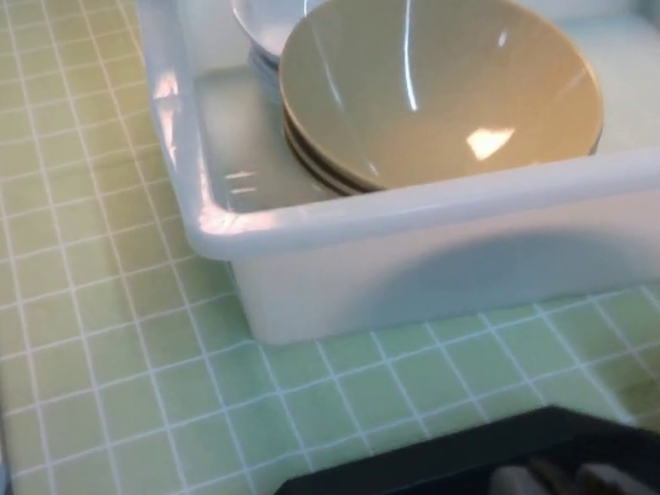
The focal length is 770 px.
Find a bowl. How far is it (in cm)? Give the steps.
Pixel: (440, 90)
Endpoints: (282, 94), (601, 94)
Size in pixels = 601 - 282 = 319 px
Actual size ≈ 22.3 cm
Distance = focal length × actual size / size in pixels = 770 × 22.3 / 319 = 53.8 cm
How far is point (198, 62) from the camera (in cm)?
71.3
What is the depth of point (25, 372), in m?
0.542
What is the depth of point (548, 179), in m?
0.426
